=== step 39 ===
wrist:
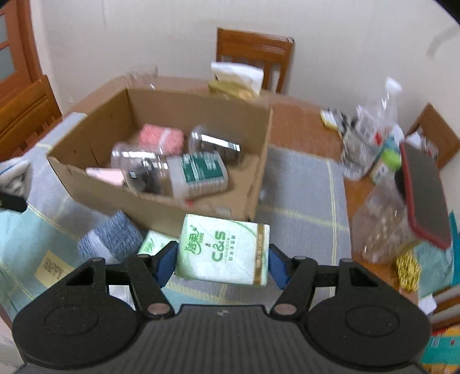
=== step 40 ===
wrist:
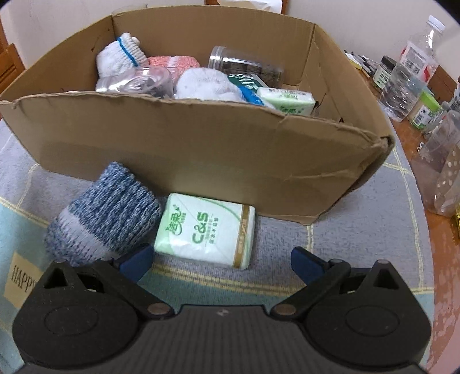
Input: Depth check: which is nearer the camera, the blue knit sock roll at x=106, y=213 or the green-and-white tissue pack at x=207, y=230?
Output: The blue knit sock roll
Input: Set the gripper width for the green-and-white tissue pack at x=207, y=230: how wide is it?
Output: 4.4 centimeters
